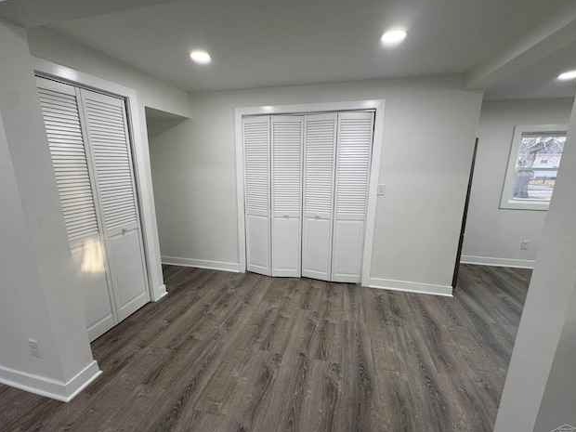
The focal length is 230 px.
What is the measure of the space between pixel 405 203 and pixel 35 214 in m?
2.97

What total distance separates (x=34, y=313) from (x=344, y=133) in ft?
9.32

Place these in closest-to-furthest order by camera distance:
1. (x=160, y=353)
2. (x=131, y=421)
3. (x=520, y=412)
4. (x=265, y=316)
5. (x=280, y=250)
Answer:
(x=520, y=412), (x=131, y=421), (x=160, y=353), (x=265, y=316), (x=280, y=250)

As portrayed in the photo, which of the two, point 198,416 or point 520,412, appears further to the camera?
point 198,416

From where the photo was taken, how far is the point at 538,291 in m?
0.83

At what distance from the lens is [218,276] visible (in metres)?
3.15

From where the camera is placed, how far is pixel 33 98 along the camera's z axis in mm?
1213

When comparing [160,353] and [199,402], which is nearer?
[199,402]

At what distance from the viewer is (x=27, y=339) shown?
1.45 meters

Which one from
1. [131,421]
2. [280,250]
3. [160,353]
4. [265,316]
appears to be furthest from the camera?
[280,250]

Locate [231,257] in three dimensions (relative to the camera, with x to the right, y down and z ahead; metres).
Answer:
(-0.79, 0.58, 3.27)

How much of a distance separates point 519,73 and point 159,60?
3.21 m

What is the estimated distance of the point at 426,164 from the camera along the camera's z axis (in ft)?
8.06

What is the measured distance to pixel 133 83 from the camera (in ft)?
7.00

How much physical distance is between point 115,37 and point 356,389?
2.89 meters

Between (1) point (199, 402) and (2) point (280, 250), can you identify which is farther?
(2) point (280, 250)

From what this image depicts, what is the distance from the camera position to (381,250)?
2756mm

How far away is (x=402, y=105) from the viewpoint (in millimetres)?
2399

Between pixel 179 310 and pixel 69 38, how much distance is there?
238 centimetres

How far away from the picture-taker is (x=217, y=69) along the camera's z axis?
213cm

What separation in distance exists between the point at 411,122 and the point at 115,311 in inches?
134

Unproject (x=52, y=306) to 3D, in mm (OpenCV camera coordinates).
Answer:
(-1354, 517, 1351)

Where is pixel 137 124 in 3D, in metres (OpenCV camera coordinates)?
(-1.42, -0.87, 2.19)
